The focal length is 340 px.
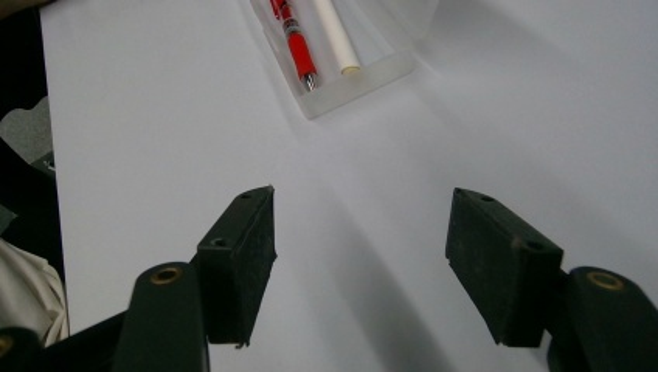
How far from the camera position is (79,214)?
0.694 ft

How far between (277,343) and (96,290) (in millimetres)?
110

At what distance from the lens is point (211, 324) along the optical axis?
0.073 m

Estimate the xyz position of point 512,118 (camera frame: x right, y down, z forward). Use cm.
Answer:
(9.1, -3.3, 16.6)

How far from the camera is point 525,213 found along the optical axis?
143 millimetres

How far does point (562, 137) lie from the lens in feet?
0.508

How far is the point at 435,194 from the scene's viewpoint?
0.518ft

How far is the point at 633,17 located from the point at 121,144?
31.3 cm

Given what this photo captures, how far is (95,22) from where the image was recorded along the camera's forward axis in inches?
12.99

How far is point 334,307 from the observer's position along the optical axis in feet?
0.478

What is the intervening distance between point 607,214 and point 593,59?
8.7cm

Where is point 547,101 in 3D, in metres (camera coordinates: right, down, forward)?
(0.108, -0.042, 0.166)

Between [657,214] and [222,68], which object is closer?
[657,214]

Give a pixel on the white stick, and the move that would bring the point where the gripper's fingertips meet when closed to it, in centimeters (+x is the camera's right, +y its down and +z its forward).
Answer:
(334, 36), offset (-0.5, -10.1, 10.0)

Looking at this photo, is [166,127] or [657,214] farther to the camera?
[166,127]

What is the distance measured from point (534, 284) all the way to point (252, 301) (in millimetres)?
61

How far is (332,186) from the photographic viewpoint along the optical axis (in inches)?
6.86
